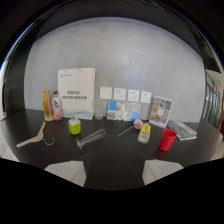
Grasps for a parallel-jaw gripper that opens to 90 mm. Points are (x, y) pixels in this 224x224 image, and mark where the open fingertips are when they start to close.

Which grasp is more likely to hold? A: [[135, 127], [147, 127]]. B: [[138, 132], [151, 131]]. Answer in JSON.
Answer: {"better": "B", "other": "off_balance"}

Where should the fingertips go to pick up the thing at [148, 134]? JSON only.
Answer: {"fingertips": [[138, 130], [150, 133]]}

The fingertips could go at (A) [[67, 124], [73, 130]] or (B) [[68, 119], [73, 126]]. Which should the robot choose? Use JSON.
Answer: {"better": "A", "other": "slips"}

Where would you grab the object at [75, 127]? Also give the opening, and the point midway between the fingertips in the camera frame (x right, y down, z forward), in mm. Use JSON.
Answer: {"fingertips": [[66, 124], [81, 120]], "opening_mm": 90, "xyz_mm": [-196, 52, 421]}

